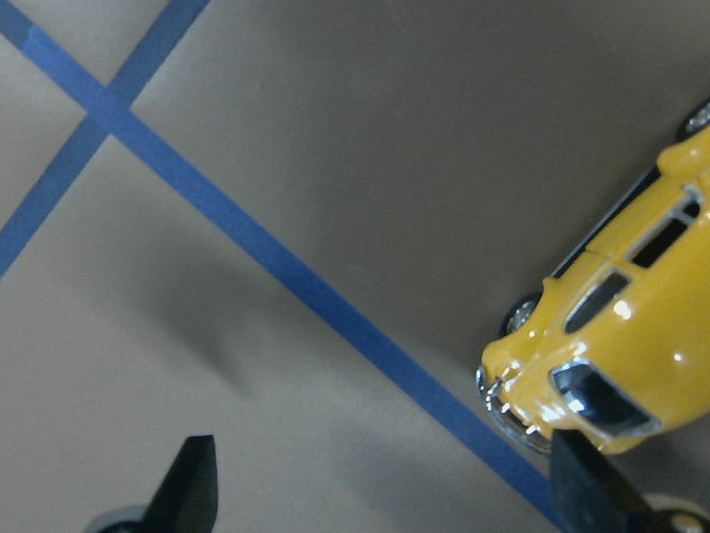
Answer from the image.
### What's the depth to the yellow beetle car at (600, 355)? Use a full sentence.
The yellow beetle car at (600, 355) has a depth from the camera of 5.4 inches.

### Side offset from my fingertips to the yellow beetle car at (600, 355)? Use a full sentence.
The sideways correction needed to align the end effector with the yellow beetle car at (600, 355) is 2.1 inches right.

### I want to point straight at the yellow beetle car at (600, 355). In my camera view, up or down? Use a full sentence.
The gripper, to aim squarely at the yellow beetle car at (600, 355), must move in the image up.

